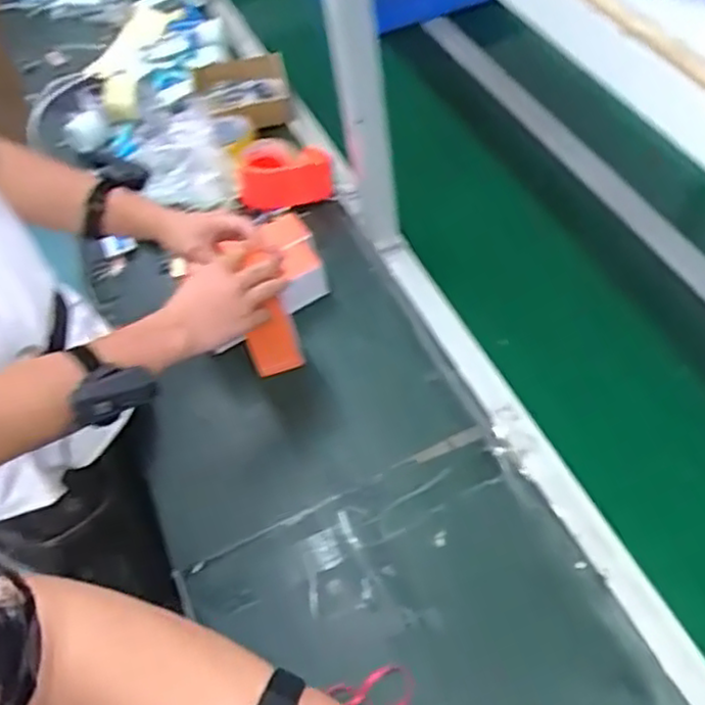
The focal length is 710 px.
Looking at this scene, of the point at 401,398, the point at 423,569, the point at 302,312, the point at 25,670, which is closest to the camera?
the point at 25,670

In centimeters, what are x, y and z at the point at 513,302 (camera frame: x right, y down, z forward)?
(24.1, -7.4, 105.2)

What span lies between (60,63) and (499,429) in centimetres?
122.8

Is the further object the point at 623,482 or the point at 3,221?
the point at 623,482

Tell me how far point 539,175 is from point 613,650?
617 mm

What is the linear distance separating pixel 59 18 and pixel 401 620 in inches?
59.76

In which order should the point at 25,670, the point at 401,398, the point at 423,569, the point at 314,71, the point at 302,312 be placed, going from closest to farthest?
the point at 25,670
the point at 423,569
the point at 401,398
the point at 302,312
the point at 314,71

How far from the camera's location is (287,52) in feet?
5.021

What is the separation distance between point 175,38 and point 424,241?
74.2cm

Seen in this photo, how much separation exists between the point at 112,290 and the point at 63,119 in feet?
1.386

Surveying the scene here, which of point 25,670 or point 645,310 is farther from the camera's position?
point 645,310

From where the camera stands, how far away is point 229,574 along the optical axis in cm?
81.3

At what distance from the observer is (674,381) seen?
0.940 metres

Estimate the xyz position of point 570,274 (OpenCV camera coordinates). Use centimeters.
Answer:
(31.5, -11.3, 100.6)

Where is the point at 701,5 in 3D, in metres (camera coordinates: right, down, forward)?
(0.204, -0.203, 0.398)

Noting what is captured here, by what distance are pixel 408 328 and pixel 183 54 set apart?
31.60 inches

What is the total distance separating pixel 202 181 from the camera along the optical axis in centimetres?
112.3

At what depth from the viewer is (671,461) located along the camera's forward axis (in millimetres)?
931

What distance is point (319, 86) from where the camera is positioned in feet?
5.202

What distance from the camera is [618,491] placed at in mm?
975

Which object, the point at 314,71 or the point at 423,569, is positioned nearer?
the point at 423,569

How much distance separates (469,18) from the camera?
4.556 ft

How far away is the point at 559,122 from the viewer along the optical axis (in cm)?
168.2
